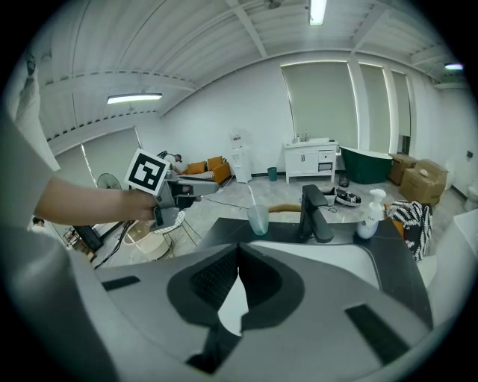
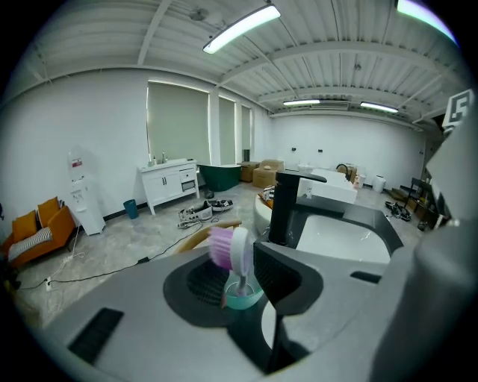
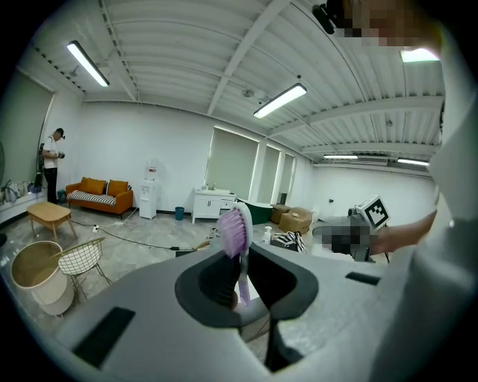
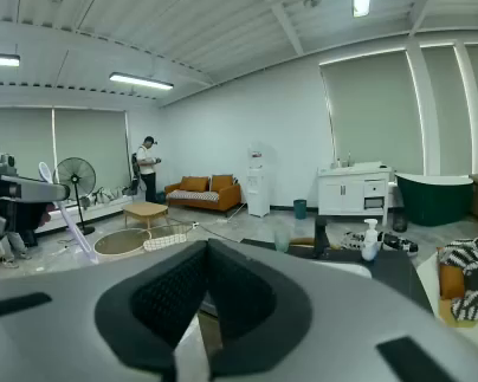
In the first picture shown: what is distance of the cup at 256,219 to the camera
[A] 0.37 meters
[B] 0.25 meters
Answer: A
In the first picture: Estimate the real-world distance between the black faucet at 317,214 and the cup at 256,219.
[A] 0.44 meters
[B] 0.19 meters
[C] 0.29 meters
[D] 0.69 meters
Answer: B
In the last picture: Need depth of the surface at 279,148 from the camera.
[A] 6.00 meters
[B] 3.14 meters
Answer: B
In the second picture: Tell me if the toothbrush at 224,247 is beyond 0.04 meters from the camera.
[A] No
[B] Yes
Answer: B
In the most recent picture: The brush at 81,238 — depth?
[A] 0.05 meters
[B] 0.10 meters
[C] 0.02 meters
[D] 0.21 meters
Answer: D
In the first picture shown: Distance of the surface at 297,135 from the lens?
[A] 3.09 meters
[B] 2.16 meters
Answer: B
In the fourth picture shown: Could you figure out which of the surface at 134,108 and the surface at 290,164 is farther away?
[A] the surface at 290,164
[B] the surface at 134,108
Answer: B
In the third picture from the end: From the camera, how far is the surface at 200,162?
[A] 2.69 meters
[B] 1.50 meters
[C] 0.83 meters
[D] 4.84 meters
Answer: A
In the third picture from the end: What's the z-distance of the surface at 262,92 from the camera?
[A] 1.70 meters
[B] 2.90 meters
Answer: B
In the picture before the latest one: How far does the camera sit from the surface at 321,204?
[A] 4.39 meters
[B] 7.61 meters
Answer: A
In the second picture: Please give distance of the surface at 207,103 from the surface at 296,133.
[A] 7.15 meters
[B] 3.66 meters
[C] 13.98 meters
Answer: B
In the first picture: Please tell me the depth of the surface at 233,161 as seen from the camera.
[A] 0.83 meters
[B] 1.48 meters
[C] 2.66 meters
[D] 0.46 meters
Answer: C
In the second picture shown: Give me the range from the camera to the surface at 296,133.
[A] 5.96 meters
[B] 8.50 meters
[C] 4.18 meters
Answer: C
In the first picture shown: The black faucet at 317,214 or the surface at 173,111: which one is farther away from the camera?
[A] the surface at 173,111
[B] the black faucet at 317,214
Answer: A
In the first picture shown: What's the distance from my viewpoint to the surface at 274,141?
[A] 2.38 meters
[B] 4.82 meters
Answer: A
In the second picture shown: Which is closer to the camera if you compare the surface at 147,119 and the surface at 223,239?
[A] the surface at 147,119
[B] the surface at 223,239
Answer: B
